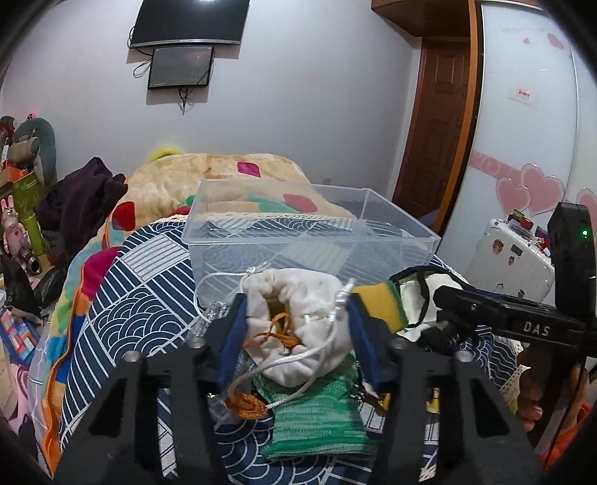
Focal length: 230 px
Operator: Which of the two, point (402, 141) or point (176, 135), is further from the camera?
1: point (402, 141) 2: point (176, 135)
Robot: 1
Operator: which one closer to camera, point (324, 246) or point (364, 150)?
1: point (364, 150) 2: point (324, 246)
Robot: 2
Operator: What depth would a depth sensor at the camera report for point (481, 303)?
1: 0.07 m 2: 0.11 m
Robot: 2
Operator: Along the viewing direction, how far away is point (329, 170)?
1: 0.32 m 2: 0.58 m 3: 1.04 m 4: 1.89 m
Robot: 4
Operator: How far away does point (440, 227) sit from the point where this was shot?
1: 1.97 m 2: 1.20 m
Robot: 2
